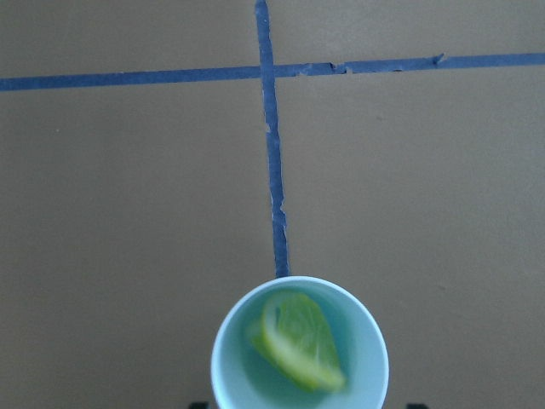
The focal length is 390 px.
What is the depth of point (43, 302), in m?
0.25
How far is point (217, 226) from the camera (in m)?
0.27
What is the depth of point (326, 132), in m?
0.28
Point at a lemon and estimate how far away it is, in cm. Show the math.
Pixel: (292, 336)
Edges: (264, 308), (345, 378)
Size in pixels = √((345 − 264)² + (378 − 308)²) = 107 px
Physical size ≈ 5.7 cm
Distance = focal length × physical size / size in pixels = 390 × 5.7 / 107 = 20.8 cm
